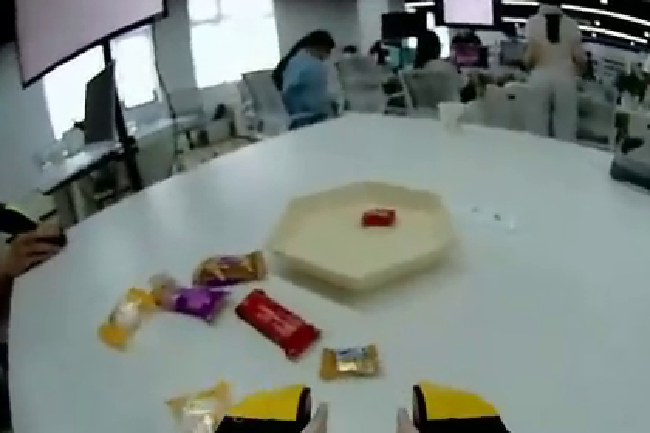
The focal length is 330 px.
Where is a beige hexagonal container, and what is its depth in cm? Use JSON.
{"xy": [321, 242], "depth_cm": 38.4}
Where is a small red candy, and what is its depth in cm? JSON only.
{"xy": [259, 311], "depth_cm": 27.1}
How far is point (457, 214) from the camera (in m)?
0.433
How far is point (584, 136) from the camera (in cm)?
212.1
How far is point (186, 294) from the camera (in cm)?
28.8
